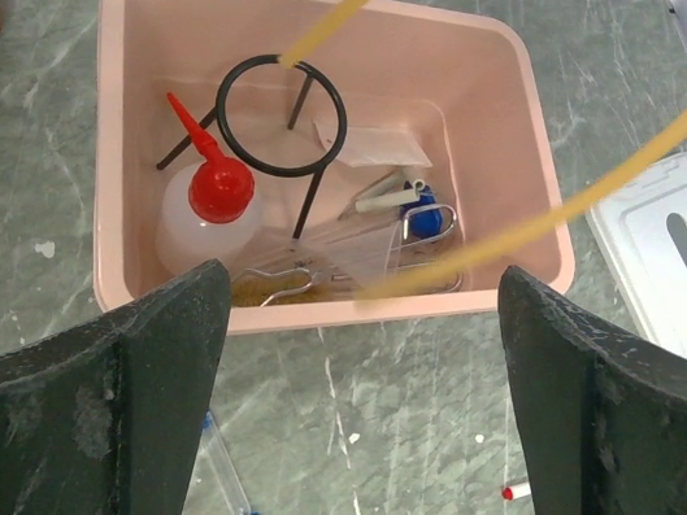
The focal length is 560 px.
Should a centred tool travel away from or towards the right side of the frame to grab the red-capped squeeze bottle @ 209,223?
Away from.
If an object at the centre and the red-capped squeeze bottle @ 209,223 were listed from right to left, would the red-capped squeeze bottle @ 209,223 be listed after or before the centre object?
After.
